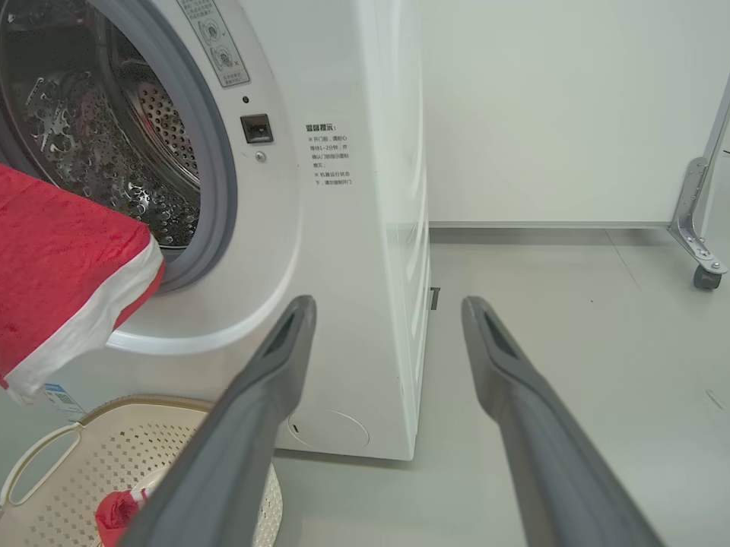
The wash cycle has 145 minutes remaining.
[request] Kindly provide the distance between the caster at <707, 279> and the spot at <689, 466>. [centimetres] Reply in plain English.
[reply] They're about 39 cm apart.
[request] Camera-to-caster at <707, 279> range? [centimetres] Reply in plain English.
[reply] 63 cm, roughly.
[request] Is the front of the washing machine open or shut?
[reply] open
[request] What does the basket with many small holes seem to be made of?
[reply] It seems to be made of plastic.
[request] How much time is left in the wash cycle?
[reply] 145 minutes
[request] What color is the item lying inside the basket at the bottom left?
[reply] red and white
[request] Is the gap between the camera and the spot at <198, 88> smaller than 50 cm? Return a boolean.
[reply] True
